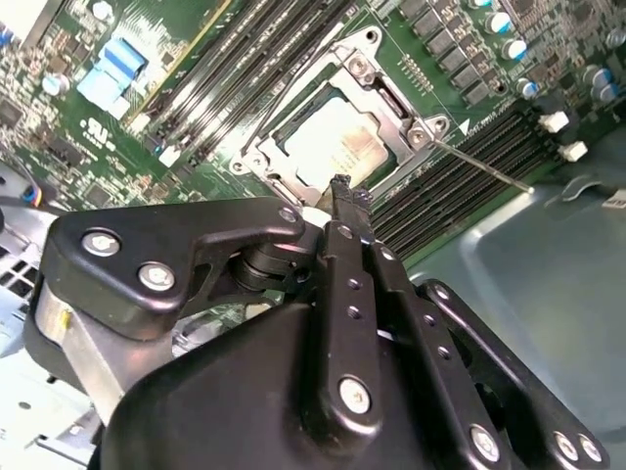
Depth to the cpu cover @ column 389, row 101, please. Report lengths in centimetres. 19.0 cm
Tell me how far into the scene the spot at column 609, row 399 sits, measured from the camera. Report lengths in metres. 0.126 m
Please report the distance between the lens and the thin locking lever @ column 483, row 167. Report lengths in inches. 8.2 in
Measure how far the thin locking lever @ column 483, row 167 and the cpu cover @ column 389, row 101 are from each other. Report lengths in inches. 2.5 in
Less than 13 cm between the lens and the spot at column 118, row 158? No
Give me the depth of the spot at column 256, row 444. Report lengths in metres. 0.056 m
